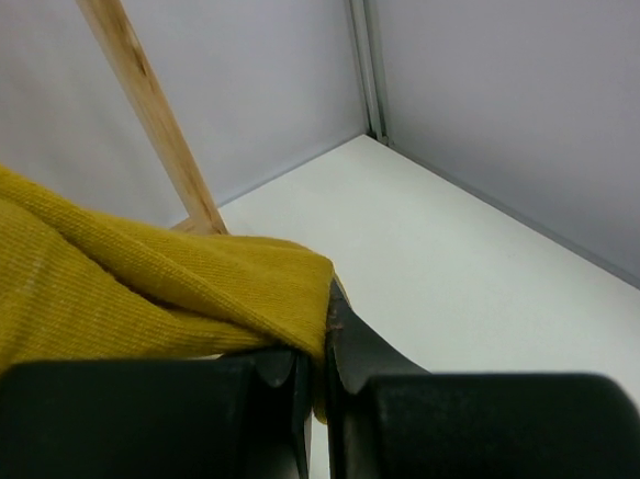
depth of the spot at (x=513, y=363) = 338 mm
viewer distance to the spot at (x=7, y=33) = 410 mm
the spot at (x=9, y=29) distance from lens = 409 mm
